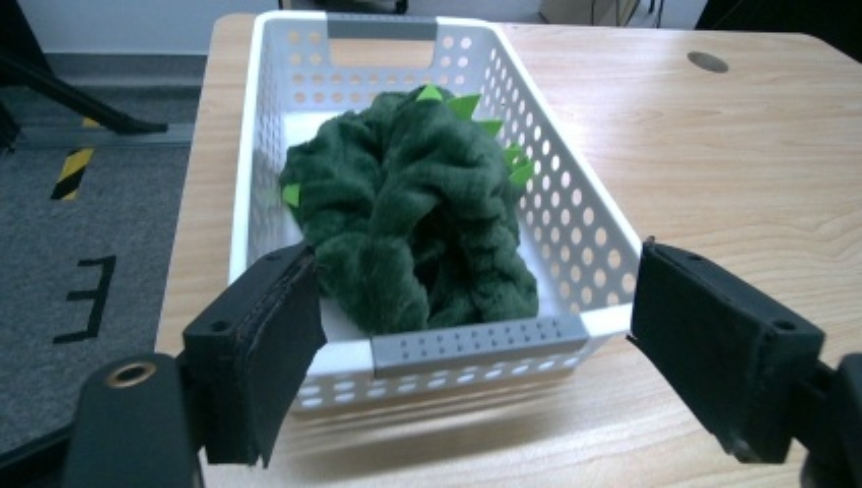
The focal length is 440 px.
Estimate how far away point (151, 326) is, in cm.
84.9
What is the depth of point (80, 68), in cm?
126.7
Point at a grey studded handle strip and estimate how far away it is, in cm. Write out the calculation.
Location: (411, 352)
Opposite edges: (375, 357), (587, 332)
Size in pixels = √((587 - 375)² + (357 - 332)²) = 213 px
Actual size ≈ 7.9 cm
Depth = focal length · actual size / size in pixels = 440 · 7.9 / 213 = 16.3 cm
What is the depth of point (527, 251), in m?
0.284
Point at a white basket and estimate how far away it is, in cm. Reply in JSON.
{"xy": [578, 249], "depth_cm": 23.8}
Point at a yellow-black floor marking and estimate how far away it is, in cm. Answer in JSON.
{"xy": [80, 157], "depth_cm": 110.1}
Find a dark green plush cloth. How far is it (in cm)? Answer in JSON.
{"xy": [405, 212], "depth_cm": 18.2}
